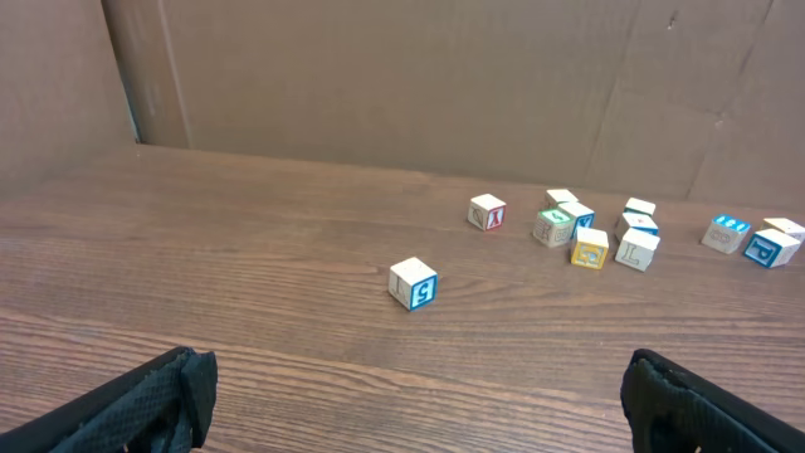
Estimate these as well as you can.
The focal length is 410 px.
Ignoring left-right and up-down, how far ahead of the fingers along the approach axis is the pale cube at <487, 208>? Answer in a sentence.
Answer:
The pale cube at <487, 208> lies ahead of the gripper tips, along the gripper axis, by 358 millimetres.
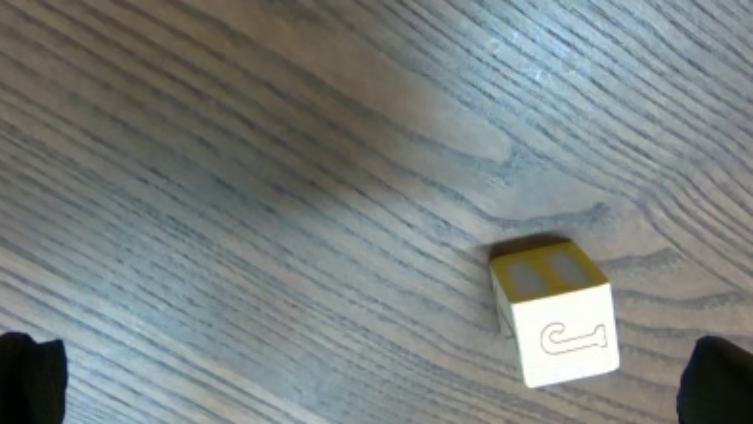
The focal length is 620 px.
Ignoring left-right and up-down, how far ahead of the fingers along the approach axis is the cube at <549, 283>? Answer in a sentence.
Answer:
The cube at <549, 283> lies ahead of the gripper tips, along the gripper axis, by 80 millimetres.
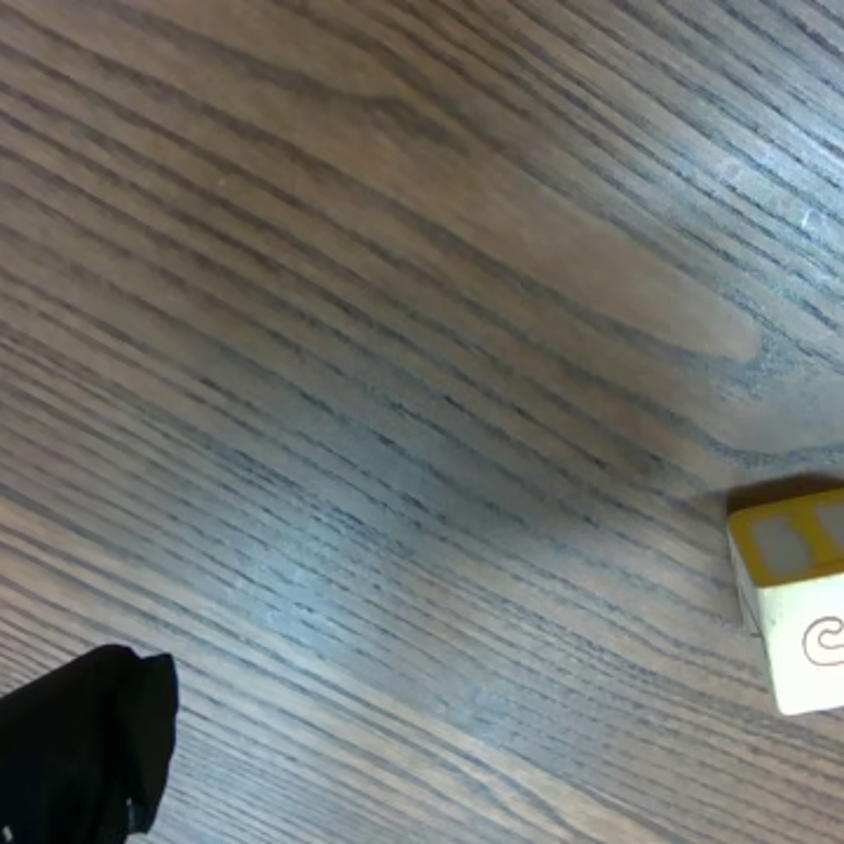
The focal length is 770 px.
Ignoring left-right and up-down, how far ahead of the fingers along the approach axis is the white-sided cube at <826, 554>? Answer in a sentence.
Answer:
The white-sided cube at <826, 554> lies ahead of the gripper tips, along the gripper axis, by 48 millimetres.
